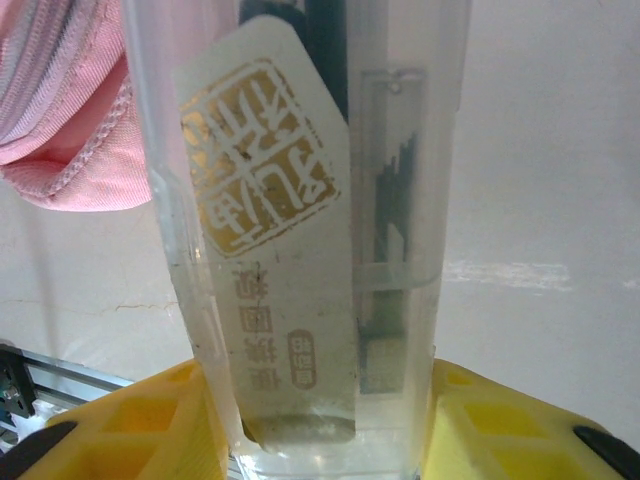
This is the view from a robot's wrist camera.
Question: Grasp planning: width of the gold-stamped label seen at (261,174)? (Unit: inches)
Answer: 1.0

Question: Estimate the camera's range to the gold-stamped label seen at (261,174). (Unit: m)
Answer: 0.070

